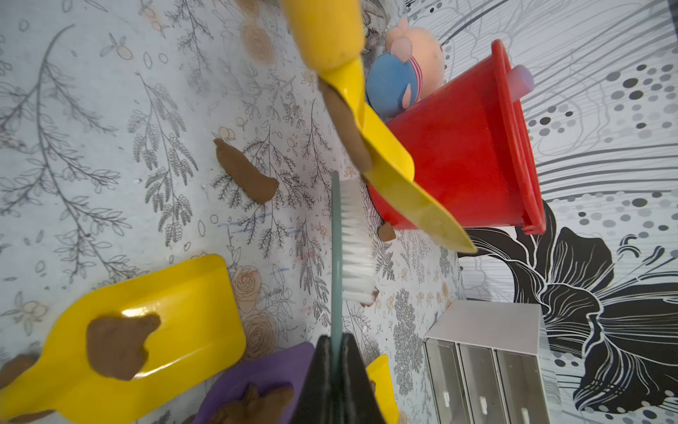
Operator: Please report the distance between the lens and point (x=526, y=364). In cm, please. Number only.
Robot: 30.8
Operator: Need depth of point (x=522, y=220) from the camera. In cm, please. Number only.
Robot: 24.7
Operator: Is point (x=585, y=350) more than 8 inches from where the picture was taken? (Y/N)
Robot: Y
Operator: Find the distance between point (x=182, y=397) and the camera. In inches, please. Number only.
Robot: 6.0
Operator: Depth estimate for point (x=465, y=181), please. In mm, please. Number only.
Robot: 249
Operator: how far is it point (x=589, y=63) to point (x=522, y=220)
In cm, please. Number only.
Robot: 43.8
